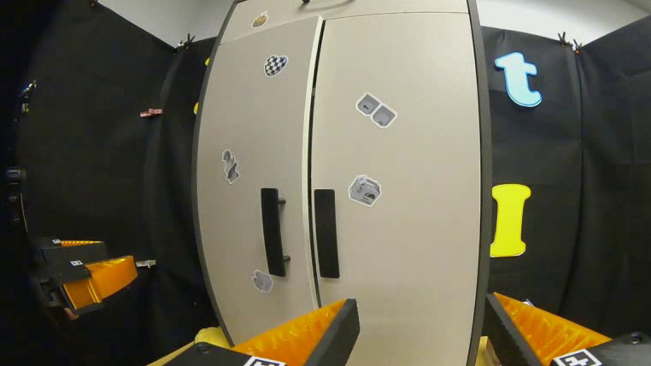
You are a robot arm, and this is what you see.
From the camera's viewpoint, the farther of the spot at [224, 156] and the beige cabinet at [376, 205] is the spot at [224, 156].
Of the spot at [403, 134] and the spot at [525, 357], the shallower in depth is the spot at [525, 357].
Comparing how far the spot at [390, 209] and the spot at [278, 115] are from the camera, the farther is the spot at [278, 115].
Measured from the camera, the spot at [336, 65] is 39.4 cm away.
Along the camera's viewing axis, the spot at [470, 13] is 33.3 cm out.
